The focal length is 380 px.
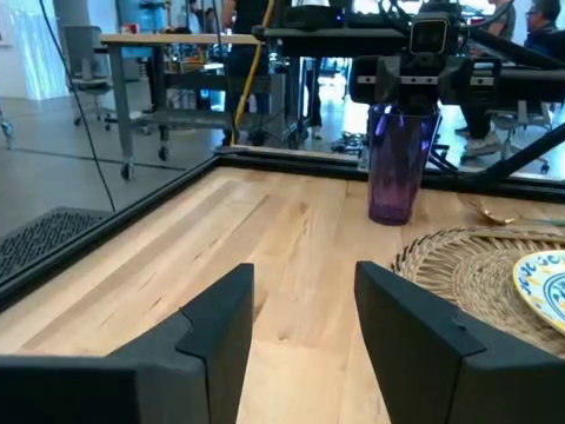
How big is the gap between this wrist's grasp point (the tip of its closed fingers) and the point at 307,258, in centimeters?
35.1

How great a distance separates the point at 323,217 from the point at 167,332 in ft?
1.678

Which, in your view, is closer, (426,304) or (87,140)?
(426,304)

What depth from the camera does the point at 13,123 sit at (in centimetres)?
450.3

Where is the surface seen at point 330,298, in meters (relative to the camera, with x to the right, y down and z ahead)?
(0.048, 0.088, 0.387)

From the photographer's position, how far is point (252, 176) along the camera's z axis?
0.737 meters

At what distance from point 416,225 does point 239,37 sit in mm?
2142

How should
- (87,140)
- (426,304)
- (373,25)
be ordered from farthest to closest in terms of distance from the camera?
(87,140) > (373,25) > (426,304)

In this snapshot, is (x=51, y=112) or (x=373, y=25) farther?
(x=51, y=112)

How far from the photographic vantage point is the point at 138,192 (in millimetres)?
2690

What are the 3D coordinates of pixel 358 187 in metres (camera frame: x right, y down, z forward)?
(0.136, -0.043, 0.694)

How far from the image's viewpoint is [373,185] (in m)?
0.551

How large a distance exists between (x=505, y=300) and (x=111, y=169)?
324.1cm

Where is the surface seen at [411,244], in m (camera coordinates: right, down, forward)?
(0.167, 0.042, 0.498)

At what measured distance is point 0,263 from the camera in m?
0.693

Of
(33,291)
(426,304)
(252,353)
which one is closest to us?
(426,304)

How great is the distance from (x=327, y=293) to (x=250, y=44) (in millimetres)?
2309

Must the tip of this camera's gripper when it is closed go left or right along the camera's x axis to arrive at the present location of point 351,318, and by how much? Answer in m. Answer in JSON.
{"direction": "right", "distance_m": 0.057}

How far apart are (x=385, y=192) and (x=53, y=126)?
4869mm

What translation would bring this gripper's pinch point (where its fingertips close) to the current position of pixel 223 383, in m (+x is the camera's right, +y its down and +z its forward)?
(-0.018, 0.011, -0.041)

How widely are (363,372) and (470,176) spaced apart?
0.527m

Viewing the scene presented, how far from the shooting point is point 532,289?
0.386 metres

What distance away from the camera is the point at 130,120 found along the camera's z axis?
303.3 centimetres

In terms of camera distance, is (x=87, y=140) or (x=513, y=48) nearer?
(x=513, y=48)

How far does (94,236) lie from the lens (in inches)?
18.64

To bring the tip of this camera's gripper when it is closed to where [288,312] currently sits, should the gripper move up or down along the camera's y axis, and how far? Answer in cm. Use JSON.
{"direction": "down", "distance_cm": 7.6}

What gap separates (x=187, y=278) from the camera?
413mm
